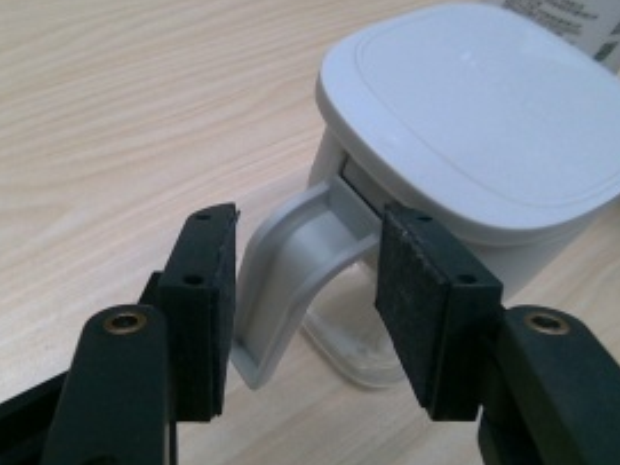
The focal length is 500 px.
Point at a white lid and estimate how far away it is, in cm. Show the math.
Pixel: (499, 134)
Edges: (352, 34), (606, 203)
Apparent size = sqrt((606 - 352)^2 + (203 - 34)^2) = 305 px
Physical size ≈ 7.4 cm
Distance from the camera = focal length * physical size / apparent size = 500 * 7.4 / 305 = 12.1 cm
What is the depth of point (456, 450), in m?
0.191
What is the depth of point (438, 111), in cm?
11.9
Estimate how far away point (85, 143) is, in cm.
24.9
